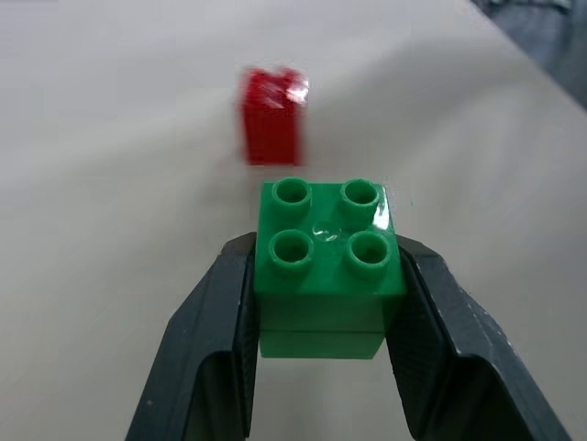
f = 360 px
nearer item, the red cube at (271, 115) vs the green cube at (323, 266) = green cube
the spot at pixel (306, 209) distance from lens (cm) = 8.6
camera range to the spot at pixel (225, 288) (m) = 0.070
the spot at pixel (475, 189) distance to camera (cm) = 17.9
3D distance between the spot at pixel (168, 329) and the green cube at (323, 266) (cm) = 3.3
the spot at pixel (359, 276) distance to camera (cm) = 7.6
